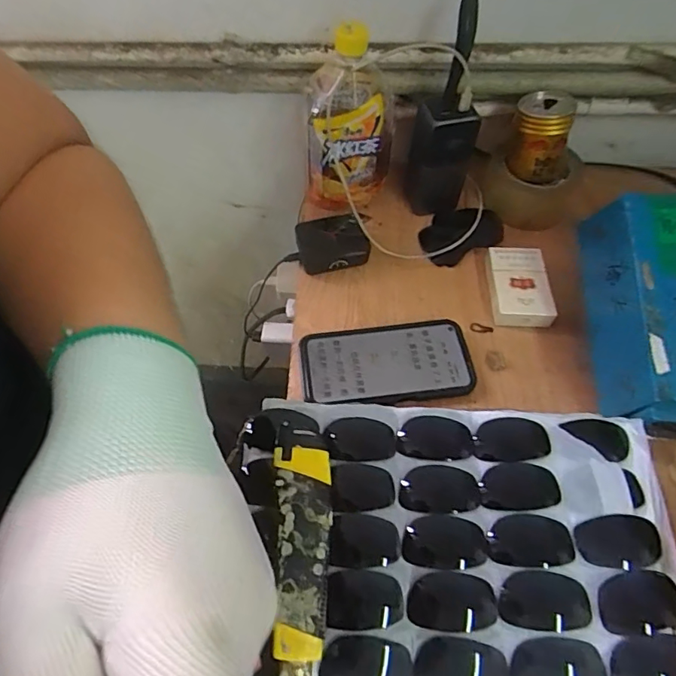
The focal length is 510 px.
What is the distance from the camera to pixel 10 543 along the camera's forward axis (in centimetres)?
13.9

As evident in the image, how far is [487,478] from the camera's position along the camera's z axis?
1.238ft

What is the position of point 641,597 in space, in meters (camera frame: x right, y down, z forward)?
(0.198, 0.169, 0.345)

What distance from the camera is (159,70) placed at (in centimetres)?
54.2

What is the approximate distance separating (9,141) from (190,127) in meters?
0.43

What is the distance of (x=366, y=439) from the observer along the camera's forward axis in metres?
0.40

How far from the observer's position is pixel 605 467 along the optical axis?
37.6cm

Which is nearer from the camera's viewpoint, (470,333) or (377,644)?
(377,644)

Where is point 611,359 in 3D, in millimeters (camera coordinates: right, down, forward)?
(236, 18, 449)

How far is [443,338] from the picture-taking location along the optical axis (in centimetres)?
51.1

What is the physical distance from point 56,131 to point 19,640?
25.0 cm

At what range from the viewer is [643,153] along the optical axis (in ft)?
2.26

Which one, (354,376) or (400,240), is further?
(400,240)

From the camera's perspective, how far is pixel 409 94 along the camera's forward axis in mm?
576

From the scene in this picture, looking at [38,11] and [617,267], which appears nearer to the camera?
[617,267]

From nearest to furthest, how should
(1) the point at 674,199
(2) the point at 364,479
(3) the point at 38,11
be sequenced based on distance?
(2) the point at 364,479, (1) the point at 674,199, (3) the point at 38,11

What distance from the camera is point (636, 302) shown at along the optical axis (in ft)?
1.42

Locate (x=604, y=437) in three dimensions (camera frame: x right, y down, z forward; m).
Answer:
(0.199, 0.074, 0.391)

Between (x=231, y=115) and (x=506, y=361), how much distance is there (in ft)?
1.40

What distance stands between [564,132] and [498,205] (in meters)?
0.10

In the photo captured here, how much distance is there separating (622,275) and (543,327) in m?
0.11

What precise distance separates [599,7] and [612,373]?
0.41 m

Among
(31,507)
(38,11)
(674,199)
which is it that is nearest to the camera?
(31,507)
